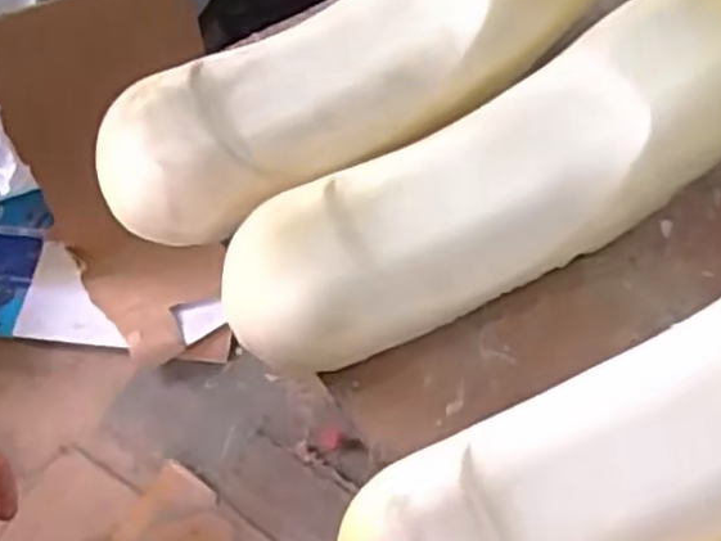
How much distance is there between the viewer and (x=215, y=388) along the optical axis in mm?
1260

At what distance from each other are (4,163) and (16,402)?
1.124 ft

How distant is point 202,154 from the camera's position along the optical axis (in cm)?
77.4

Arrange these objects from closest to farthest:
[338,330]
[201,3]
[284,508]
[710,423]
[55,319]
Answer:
[710,423] < [338,330] < [284,508] < [55,319] < [201,3]

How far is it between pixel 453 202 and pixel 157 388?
66.5 centimetres

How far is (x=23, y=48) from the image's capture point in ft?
3.949

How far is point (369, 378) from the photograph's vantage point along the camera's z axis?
774 mm

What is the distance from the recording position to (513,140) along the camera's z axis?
748 mm

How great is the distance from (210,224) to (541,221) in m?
0.294

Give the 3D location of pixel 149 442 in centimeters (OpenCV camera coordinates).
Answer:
(-29.3, 23.9, 122.6)

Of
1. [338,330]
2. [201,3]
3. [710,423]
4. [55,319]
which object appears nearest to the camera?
[710,423]

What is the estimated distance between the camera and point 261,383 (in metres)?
1.256

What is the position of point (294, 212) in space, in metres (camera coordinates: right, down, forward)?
(-0.054, -0.048, 0.722)

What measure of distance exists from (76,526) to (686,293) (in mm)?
843

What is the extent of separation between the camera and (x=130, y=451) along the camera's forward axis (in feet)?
3.998

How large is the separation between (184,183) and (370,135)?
174 mm

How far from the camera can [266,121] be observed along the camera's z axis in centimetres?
79.0

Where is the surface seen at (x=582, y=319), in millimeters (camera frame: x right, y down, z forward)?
(202, 44, 795)

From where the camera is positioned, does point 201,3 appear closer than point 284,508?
No

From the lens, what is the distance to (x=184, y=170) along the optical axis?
774 millimetres

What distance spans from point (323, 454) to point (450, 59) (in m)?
0.618

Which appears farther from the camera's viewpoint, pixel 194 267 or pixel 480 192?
pixel 194 267

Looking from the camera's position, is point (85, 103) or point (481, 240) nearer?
point (481, 240)
